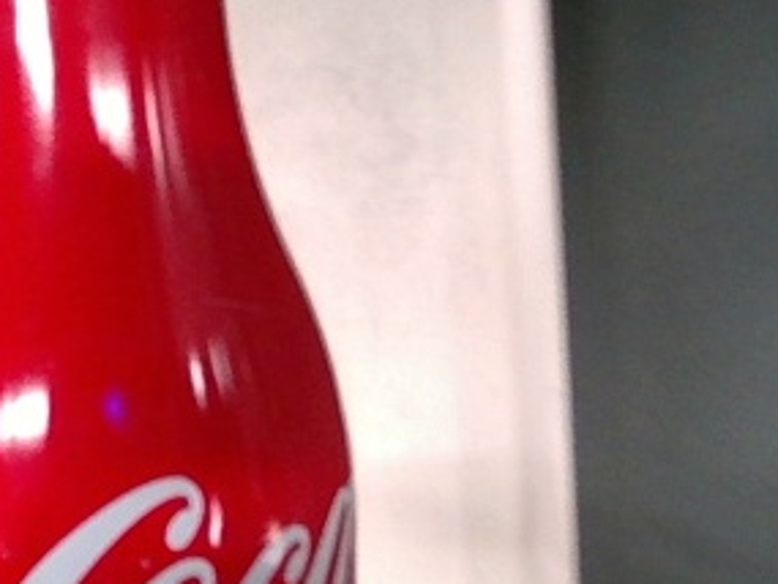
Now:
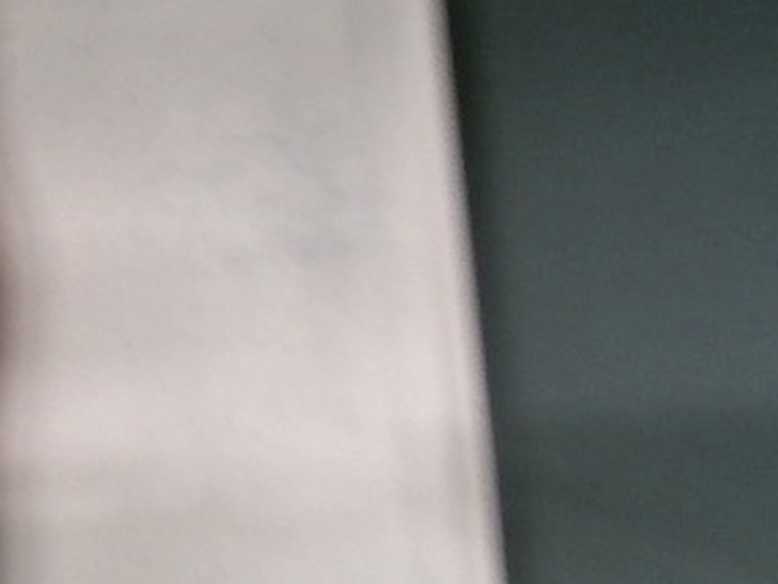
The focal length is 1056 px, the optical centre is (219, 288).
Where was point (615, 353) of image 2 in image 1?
[733, 342]
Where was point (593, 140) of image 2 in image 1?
[721, 82]
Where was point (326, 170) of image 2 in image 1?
[391, 110]
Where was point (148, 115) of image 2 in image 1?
hidden
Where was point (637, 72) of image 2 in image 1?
out of view
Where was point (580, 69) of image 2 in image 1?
out of view
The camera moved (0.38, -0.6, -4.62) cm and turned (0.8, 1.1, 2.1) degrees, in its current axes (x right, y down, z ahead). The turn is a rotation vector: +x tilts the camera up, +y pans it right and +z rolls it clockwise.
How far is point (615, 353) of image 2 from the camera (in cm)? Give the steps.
Match in image 1: (733, 342)
Lens distortion: small
Without the rotation = (733, 342) rotated by (-0.8, -1.1, -2.1) degrees = (710, 338)
Disparity in x = 710 - 615 = 95 px
Pixels from centre = 710 - 219 = 491 px
Depth = (focal length · move right - pixels from centre · move ahead) / disparity = (1056 · 0.38 - 491 · (-4.62)) / 95 = (401.28 - (-2268.42)) / 95 = 2669.7 / 95 = 28.1 cm
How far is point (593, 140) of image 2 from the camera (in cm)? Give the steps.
Match in image 1: (721, 82)
Lens distortion: small
Without the rotation = (721, 82) rotated by (-0.8, -1.1, -2.1) degrees = (688, 81)
Disparity in x = 688 - 593 = 95 px
Pixels from centre = 688 - 219 = 469 px
Depth = (focal length · move right - pixels from centre · move ahead) / disparity = (1056 · 0.38 - 469 · (-4.62)) / 95 = (401.28 - (-2166.78)) / 95 = 2568.06 / 95 = 27.0 cm
